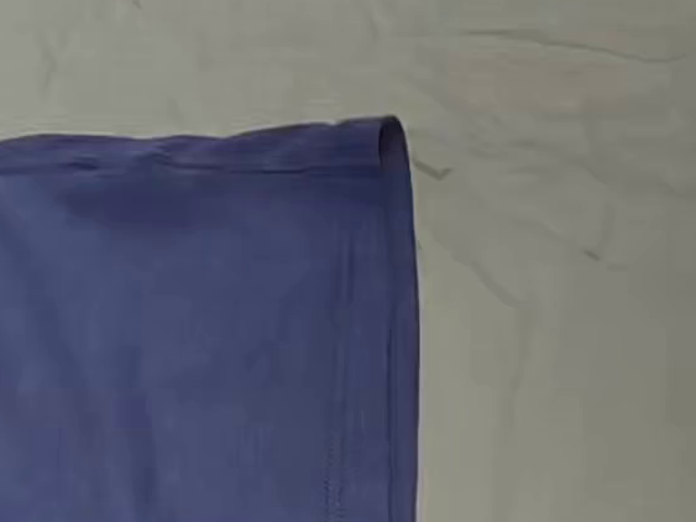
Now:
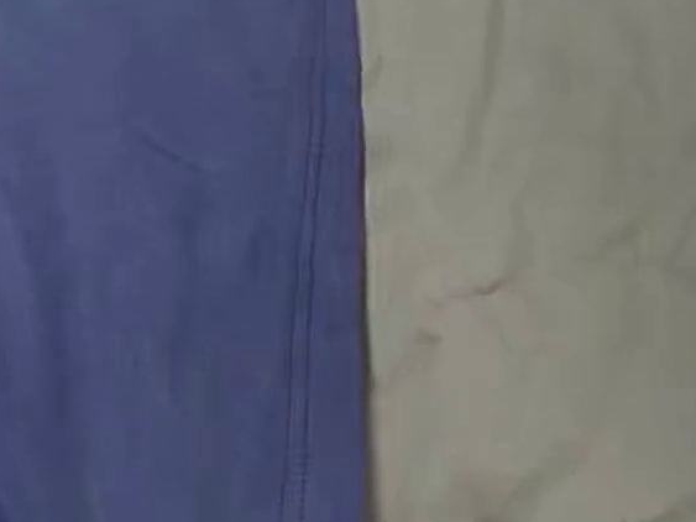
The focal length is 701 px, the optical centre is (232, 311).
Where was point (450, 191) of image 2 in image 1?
out of view
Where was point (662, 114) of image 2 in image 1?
out of view
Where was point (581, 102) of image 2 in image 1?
out of view
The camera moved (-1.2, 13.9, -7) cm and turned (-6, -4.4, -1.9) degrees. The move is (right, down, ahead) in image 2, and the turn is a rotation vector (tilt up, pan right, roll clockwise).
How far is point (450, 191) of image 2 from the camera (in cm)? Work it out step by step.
Match in image 1: out of view, so can't triangulate
Depth ≈ 21.5 cm
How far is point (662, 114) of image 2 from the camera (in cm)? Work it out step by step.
Match in image 1: out of view, so can't triangulate
Depth ≈ 21.7 cm
